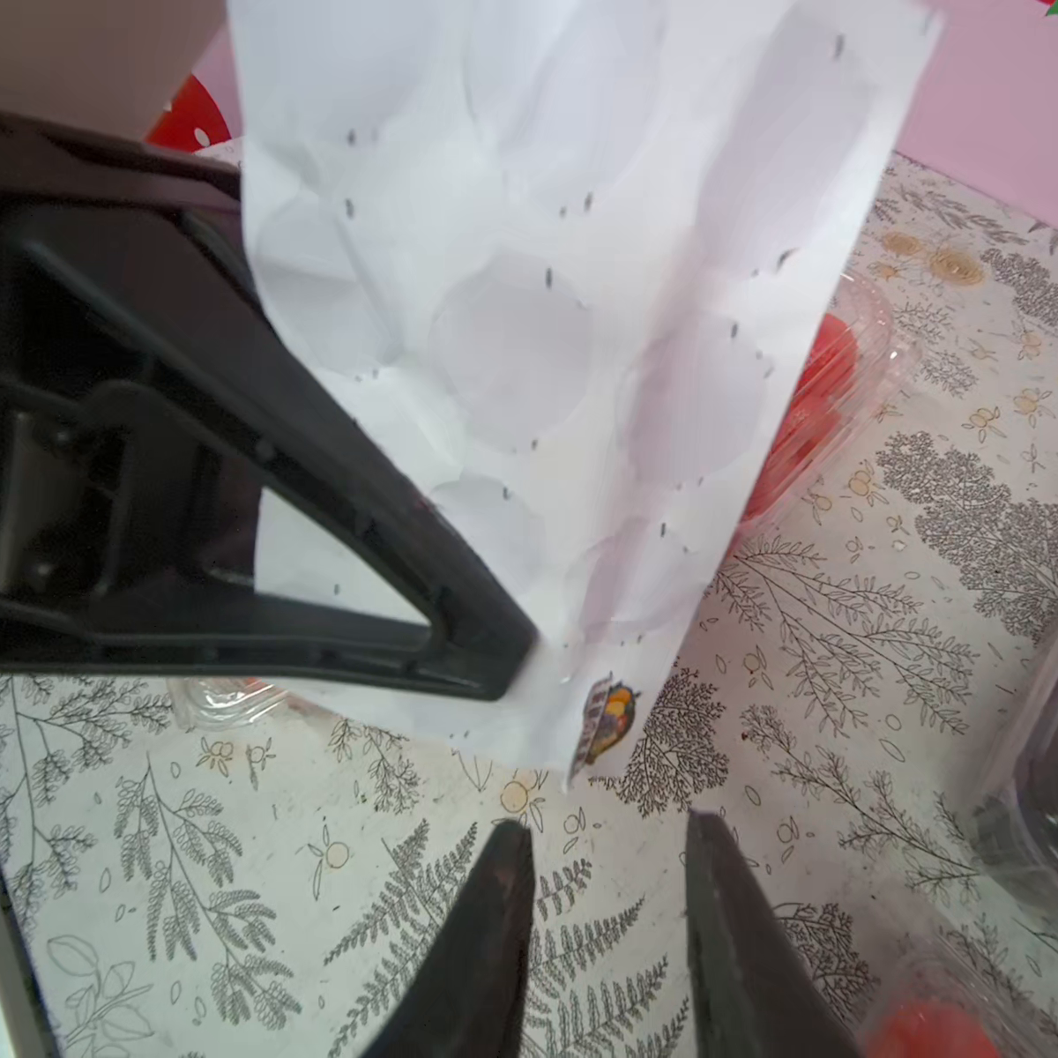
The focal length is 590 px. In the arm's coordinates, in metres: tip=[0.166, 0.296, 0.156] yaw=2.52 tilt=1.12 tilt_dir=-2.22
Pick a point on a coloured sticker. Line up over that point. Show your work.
Coloured sticker: pixel (607, 717)
Where the gripper would land: (588, 938)
Gap right in the image ~ 0.000 m
Gap up in the image ~ 0.021 m
Image right, in the arm's axes = (cos(yaw), sin(yaw)) = (cos(2.52), sin(2.52)) = (-0.813, 0.582)
Image up, in the arm's axes = (-sin(yaw), cos(yaw)) = (-0.582, -0.813)
Move = gap right * image right + gap up * image up = 0.000 * (-0.813, 0.582) + 0.021 * (-0.582, -0.813) = (-0.012, -0.017) m
Target = tip + move = (0.166, 0.296) + (-0.012, -0.017) = (0.154, 0.279) m
Length of the move = sqrt((-0.012)**2 + (-0.017)**2) = 0.021 m
Lined up to begin with (within 0.02 m)? 0.021 >= 0.02, so no
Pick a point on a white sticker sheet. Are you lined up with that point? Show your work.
White sticker sheet: pixel (547, 323)
Where the gripper would land: (588, 938)
Gap right in the image ~ -0.011 m
Gap up in the image ~ 0.044 m
Image right, in the arm's axes = (cos(yaw), sin(yaw)) = (cos(2.52), sin(2.52)) = (-0.813, 0.582)
Image up, in the arm's axes = (-sin(yaw), cos(yaw)) = (-0.582, -0.813)
Move = gap right * image right + gap up * image up = -0.011 * (-0.813, 0.582) + 0.044 * (-0.582, -0.813) = (-0.017, -0.042) m
Target = tip + move = (0.166, 0.296) + (-0.017, -0.042) = (0.149, 0.254) m
Length of the move = sqrt((-0.017)**2 + (-0.042)**2) = 0.045 m
Lined up (within 0.02 m)? 0.045 >= 0.02, so no
